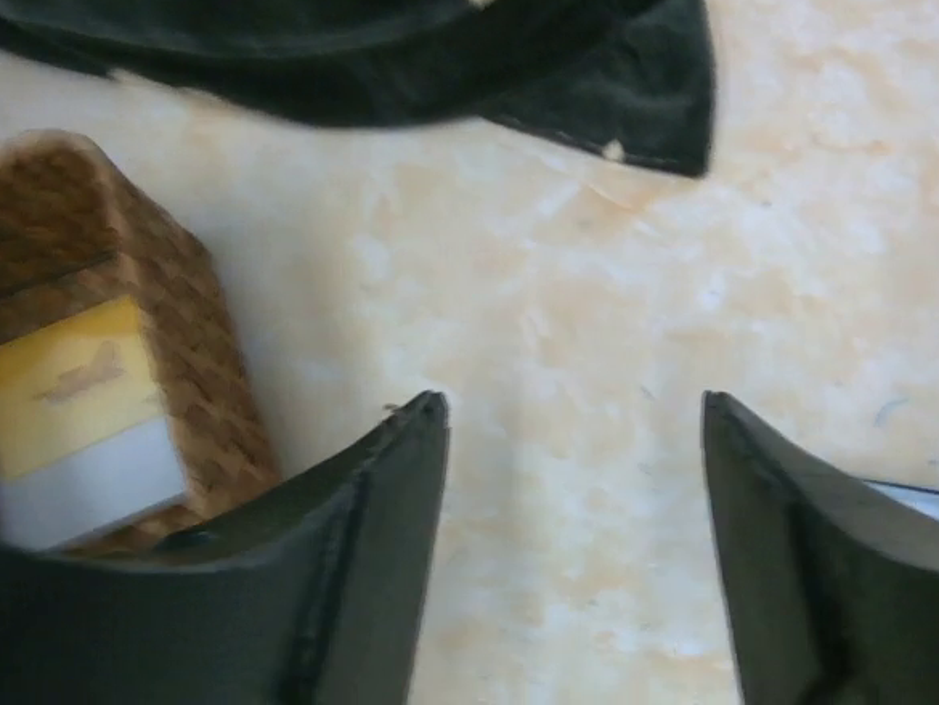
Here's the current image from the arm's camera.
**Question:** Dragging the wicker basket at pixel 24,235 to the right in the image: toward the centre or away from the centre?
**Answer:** toward the centre

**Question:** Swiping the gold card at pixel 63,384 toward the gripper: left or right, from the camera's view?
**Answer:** right

